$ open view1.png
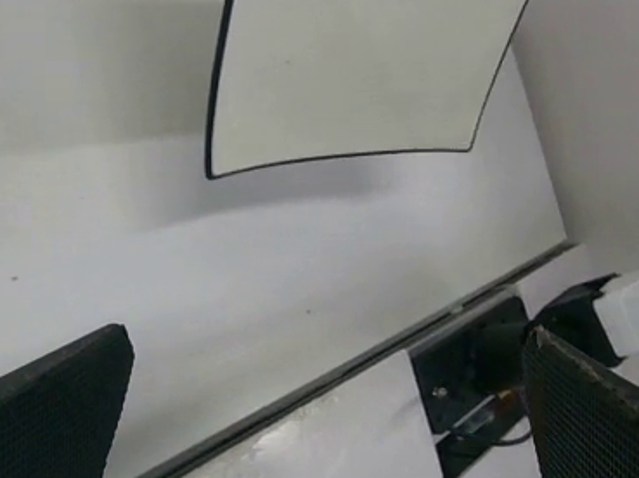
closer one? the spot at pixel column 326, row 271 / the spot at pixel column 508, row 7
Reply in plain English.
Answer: It looks like the spot at pixel column 508, row 7 is nearer.
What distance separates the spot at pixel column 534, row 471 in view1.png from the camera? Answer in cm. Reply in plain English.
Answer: It's 66.8 centimeters away.
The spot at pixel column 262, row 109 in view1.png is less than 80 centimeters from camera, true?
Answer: yes
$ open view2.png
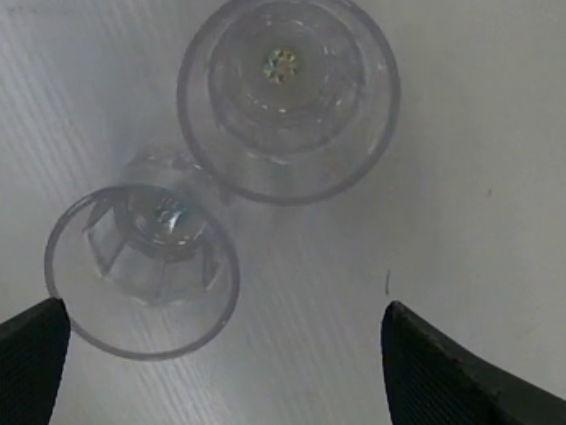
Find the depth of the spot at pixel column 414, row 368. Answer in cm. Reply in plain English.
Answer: Roughly 11.9 centimeters.
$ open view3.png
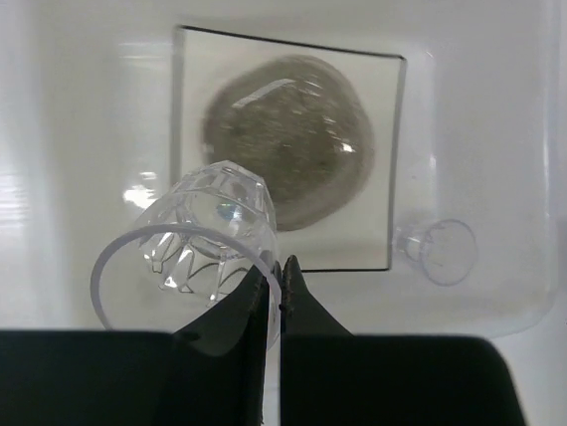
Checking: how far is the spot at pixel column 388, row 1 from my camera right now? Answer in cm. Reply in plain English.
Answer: 36.3 centimeters from the camera.
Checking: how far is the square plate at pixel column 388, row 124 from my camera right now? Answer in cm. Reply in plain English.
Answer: 40.4 centimeters, roughly.
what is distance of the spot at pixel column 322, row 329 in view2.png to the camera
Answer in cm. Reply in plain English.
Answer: Its depth is about 29.4 centimeters.
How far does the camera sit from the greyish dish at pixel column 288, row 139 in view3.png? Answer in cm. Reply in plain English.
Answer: Roughly 36.9 centimeters.
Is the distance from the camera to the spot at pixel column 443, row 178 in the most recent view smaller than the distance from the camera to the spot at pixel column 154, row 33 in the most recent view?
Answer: no
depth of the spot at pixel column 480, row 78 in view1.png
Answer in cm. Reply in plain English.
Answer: It's about 46.9 centimeters away.
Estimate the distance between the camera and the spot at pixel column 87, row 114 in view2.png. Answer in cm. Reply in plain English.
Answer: Its depth is about 25.6 centimeters.
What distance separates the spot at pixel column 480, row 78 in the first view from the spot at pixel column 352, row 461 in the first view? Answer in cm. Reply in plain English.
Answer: It comes to 29.2 centimeters.
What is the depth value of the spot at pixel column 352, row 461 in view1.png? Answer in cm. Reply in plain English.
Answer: The camera is 50.3 centimeters from the spot at pixel column 352, row 461 in view1.png.
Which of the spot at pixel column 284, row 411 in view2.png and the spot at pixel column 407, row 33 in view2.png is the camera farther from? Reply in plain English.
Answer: I think the spot at pixel column 284, row 411 in view2.png.
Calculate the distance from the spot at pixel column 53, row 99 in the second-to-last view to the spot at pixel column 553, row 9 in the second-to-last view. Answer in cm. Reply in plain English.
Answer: It's about 19.4 centimeters.
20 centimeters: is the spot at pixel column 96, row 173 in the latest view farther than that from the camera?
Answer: yes
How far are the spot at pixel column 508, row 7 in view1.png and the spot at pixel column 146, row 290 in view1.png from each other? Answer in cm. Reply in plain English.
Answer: It's about 29.0 centimeters.
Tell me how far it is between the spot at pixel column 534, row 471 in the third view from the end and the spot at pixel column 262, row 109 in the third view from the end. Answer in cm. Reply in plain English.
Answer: Around 49.8 centimeters, point to point.
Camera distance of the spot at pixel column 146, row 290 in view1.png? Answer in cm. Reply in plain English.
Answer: 41.9 centimeters from the camera.
